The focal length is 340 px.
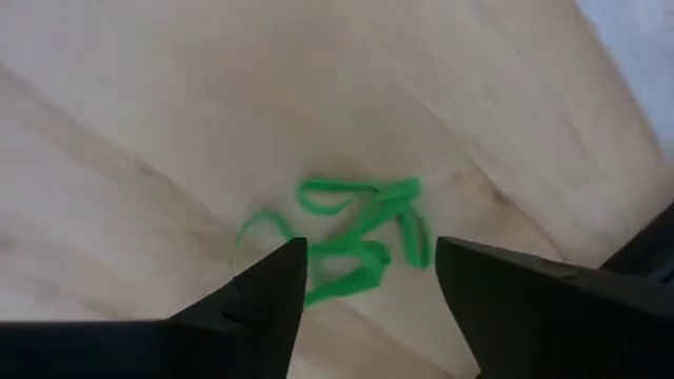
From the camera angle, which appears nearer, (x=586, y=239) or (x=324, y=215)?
(x=324, y=215)

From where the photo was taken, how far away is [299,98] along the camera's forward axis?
0.424 feet

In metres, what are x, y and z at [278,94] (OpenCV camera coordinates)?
(-0.023, -0.036, 0.127)

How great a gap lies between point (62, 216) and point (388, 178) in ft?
0.420

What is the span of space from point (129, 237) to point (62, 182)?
0.030 metres

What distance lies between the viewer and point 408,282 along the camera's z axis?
164 millimetres

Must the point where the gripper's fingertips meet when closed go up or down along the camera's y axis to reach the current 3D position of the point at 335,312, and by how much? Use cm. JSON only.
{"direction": "down", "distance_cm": 3.9}

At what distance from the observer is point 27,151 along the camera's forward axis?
4.71 inches

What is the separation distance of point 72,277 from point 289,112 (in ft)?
0.363

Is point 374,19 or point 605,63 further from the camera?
point 605,63

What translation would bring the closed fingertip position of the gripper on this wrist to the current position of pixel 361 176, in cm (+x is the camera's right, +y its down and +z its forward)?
(-0.1, -2.5, 3.4)

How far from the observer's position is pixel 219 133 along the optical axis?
0.128 m

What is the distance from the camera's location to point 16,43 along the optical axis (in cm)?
10.9

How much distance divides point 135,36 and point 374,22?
0.271 ft

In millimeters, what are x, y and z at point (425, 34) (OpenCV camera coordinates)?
(33, -60, 129)

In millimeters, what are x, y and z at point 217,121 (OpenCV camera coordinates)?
(-45, -26, 127)

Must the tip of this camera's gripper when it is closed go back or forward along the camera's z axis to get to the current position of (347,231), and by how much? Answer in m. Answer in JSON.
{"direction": "forward", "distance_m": 0.041}

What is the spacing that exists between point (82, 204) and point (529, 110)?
0.604 ft

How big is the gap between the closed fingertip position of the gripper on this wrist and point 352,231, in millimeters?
41

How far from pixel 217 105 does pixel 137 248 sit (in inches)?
2.65

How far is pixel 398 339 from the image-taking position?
0.175 metres

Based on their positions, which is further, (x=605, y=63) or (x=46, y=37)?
(x=605, y=63)

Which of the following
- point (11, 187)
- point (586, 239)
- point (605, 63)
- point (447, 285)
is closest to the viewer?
point (447, 285)

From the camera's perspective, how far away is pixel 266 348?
65 mm

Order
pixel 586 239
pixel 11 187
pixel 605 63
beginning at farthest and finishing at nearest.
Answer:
pixel 586 239 > pixel 605 63 > pixel 11 187

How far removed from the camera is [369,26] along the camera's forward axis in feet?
0.409

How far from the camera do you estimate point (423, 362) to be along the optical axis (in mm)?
183
